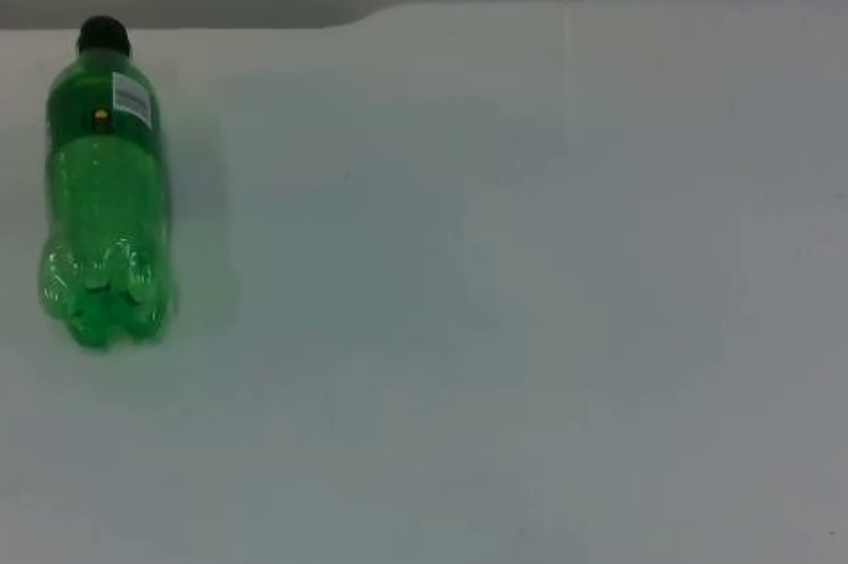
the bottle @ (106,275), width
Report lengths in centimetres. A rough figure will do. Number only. 6
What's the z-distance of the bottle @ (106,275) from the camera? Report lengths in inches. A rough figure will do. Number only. 20
